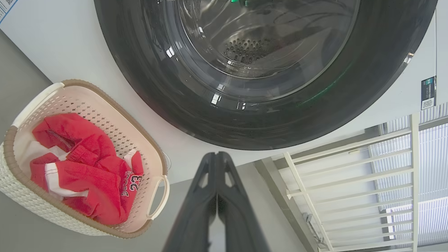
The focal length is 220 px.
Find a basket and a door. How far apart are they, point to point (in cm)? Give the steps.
Basket: pixel (14, 181), depth ≈ 28.5 cm
Door: pixel (396, 42), depth ≈ 29.9 cm
Gap across the image ≈ 55.4 cm
Depth gap = 29.9 − 28.5 = 1.4 cm
Total distance = √(gap across the image² + depth gap²) = √(55.4² + 1.4²) = 55.4 cm
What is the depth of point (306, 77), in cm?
37.3
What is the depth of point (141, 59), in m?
0.35
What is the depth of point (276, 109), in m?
0.39
